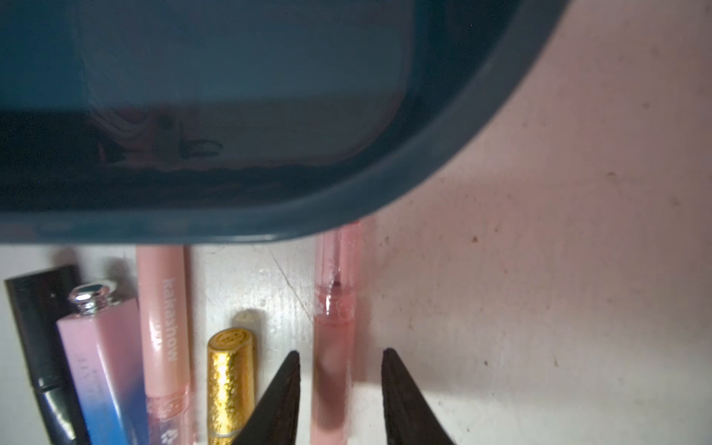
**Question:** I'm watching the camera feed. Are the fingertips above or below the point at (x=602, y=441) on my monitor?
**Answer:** above

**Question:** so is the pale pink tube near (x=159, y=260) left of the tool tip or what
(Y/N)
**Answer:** Y

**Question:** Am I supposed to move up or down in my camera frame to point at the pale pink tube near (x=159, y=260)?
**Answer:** up

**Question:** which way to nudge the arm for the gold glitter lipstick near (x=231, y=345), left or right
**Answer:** left

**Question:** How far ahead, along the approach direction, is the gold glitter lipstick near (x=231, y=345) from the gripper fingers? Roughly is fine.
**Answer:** about 0.01 m

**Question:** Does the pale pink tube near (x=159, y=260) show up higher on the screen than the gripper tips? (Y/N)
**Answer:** Y

